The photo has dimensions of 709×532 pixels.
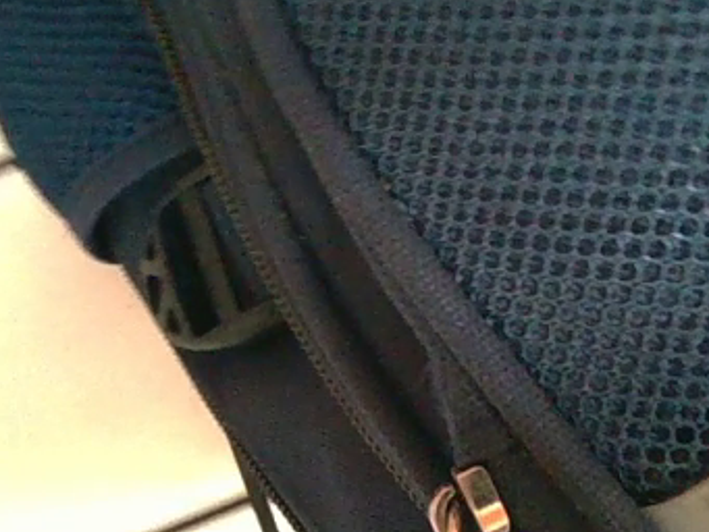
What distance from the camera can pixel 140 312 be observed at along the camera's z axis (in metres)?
0.20

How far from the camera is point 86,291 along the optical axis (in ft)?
0.66

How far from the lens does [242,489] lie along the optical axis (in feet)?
0.60

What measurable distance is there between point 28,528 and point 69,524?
0.036ft

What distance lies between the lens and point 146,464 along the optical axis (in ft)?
0.62

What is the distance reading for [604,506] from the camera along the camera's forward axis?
0.08 meters

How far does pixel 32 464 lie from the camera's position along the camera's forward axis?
0.644 ft

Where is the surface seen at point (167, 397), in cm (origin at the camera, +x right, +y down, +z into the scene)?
(-4.3, 3.1, 19.1)

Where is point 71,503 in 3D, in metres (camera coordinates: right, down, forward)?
(-0.066, 0.056, 0.192)

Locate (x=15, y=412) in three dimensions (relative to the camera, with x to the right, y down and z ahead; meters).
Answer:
(-0.081, 0.035, 0.200)

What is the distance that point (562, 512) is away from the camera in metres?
0.08

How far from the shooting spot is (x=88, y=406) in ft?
0.64

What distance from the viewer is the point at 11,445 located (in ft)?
0.65
